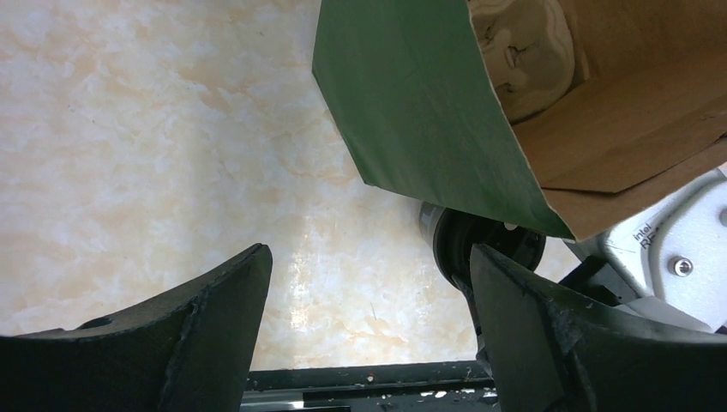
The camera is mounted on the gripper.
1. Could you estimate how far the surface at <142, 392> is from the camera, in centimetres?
About 6.7 centimetres.
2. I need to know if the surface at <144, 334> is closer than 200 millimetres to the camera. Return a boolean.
true
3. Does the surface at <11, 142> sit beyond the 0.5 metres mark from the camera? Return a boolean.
false
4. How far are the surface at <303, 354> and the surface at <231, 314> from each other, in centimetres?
approx 28.1 centimetres
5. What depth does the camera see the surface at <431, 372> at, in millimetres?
I'd estimate 399 millimetres.
